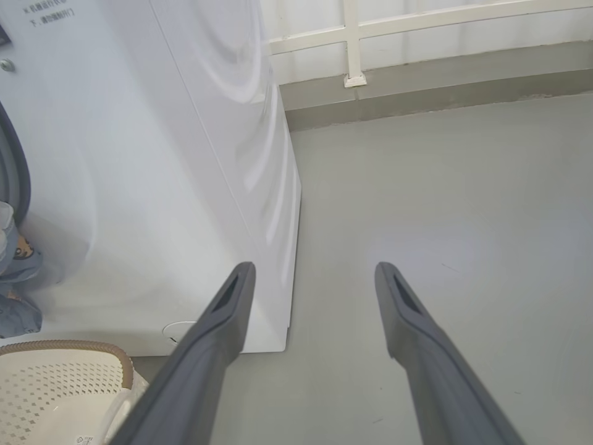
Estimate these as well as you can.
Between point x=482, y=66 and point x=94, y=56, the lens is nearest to point x=94, y=56.
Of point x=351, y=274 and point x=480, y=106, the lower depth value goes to point x=351, y=274.
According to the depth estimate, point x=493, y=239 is 534 millimeters from the camera.
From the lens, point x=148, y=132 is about 208 millimeters away.
